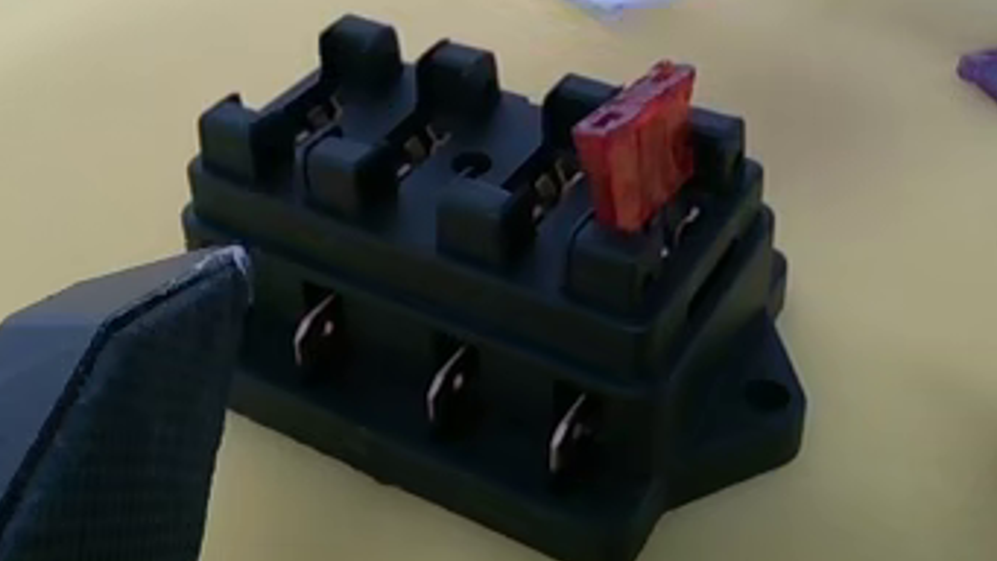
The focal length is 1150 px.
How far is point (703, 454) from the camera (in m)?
0.129
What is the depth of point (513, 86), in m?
0.207
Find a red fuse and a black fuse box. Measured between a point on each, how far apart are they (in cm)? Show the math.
Red fuse: pixel (630, 144), depth: about 12.2 cm
Black fuse box: pixel (551, 372), depth: about 12.4 cm
Gap in the image plane: about 2.6 cm
Depth gap = 12.4 - 12.2 = 0.2 cm
Straight-line distance = sqrt(gap in the image plane^2 + depth gap^2) = sqrt(2.6^2 + 0.2^2) = 2.6 cm
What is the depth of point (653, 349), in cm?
12.1
